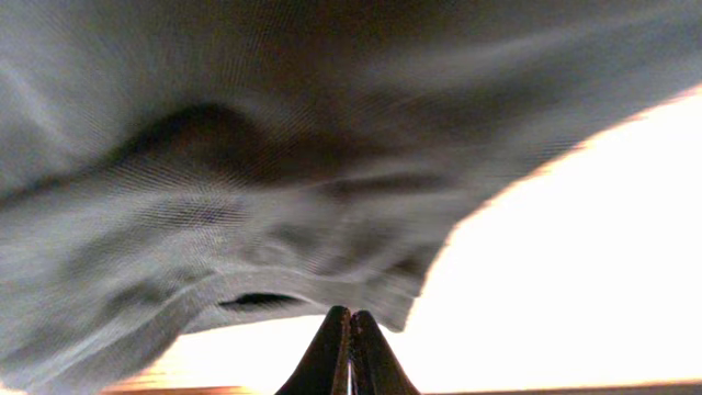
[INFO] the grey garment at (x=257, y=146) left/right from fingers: left: 2cm
